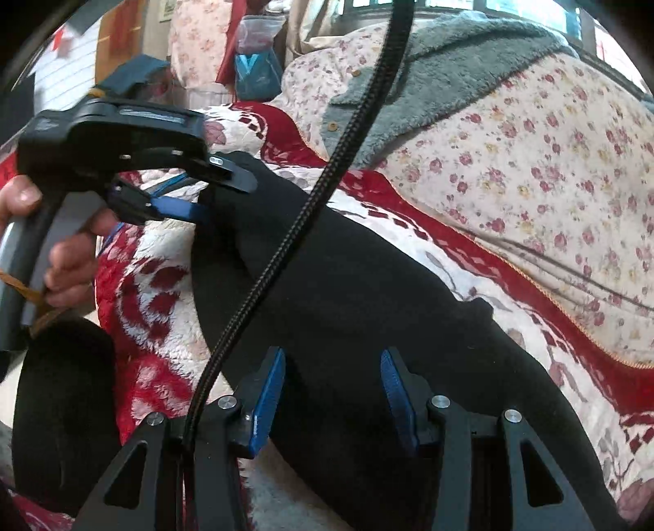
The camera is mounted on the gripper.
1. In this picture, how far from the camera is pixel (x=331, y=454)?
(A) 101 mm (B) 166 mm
A
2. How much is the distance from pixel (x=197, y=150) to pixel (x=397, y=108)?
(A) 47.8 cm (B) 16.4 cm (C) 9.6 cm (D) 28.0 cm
A
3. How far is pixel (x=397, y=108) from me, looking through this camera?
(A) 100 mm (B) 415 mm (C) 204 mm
B
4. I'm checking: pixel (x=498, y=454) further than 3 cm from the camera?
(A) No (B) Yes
B
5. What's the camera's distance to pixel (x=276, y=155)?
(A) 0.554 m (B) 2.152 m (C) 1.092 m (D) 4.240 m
A
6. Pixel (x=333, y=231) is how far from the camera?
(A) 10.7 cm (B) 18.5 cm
B
